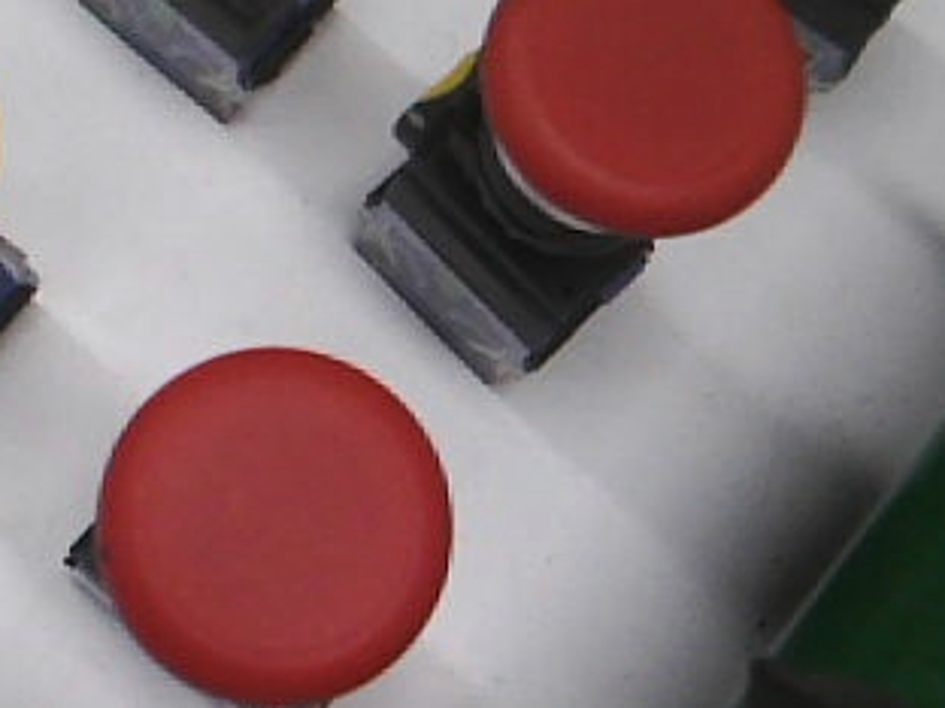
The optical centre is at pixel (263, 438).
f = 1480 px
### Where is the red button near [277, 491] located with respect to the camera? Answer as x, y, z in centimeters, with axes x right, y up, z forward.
(0.1, -0.6, 15.6)

